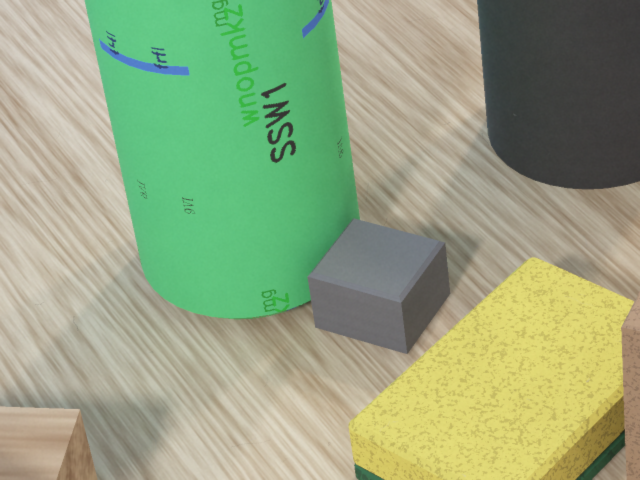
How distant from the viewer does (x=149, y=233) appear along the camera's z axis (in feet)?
2.44

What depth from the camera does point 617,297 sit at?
0.71 meters

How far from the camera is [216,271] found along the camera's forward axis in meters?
0.74

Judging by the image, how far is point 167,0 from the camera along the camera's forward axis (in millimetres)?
670

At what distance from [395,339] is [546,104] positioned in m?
0.10

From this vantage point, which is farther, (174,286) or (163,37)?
(174,286)

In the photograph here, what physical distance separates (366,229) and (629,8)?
0.11m

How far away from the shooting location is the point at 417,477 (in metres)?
0.67

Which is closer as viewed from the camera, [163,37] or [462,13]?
[163,37]

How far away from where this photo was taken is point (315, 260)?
2.445 ft

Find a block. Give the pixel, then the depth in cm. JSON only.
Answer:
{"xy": [379, 285], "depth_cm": 72.6}

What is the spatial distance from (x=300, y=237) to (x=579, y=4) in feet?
0.39

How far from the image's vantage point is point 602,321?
0.70 metres

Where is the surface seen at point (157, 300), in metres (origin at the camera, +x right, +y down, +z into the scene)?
(-0.055, 0.021, 0.771)

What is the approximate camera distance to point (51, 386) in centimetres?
74.4

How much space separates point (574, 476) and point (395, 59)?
0.782 feet

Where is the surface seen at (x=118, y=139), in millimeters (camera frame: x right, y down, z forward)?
(-65, -32, 729)

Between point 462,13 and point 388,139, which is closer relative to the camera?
point 388,139
